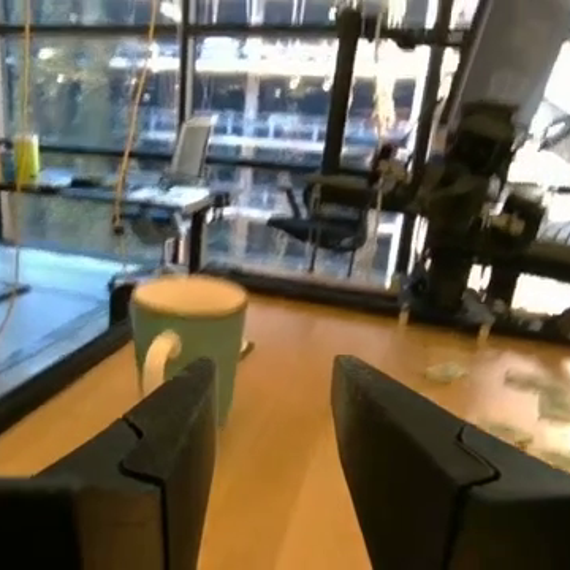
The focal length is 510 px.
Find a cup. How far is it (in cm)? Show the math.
Position in the image: (187, 307)
Opposite edges: (134, 335), (239, 355)
Apparent span = √((239 − 134)² + (355 − 335)²) = 107 px
Real span ≈ 8.7 cm
Distance from the camera = focal length × real span ÷ apparent span = 510 × 8.7 ÷ 107 = 41.5 cm
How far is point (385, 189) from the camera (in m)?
0.616
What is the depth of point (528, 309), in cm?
74.2
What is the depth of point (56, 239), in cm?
389.1
